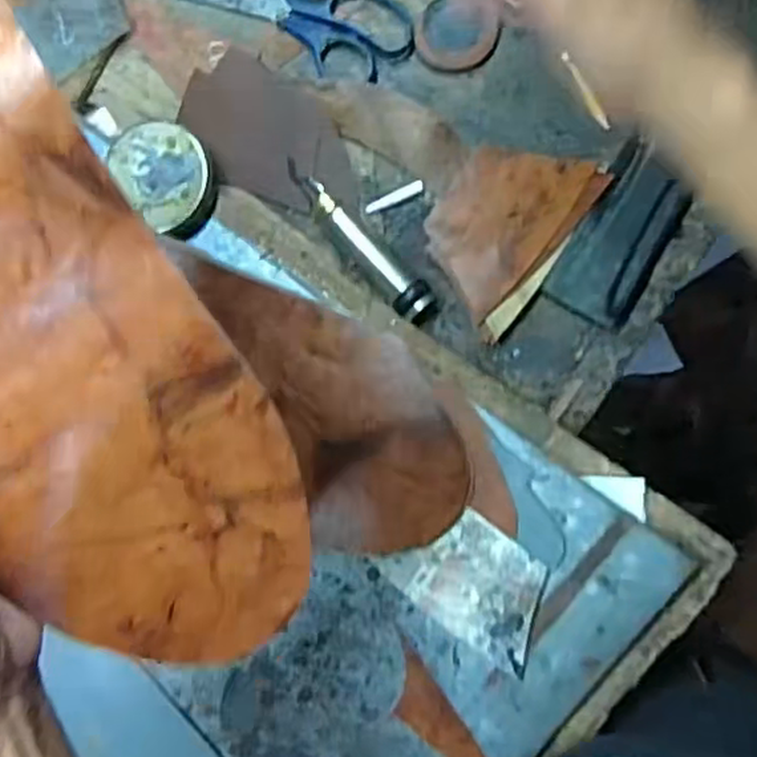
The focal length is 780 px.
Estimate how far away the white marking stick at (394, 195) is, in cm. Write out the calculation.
Endpoints: (365, 213), (423, 184)
Real size ≈ 4.5 cm
Size in pixels = √((423 - 365)² + (213 - 184)²) = 65 px
Distance = focal length × real size / size in pixels = 780 × 4.5 / 65 = 54.0 cm
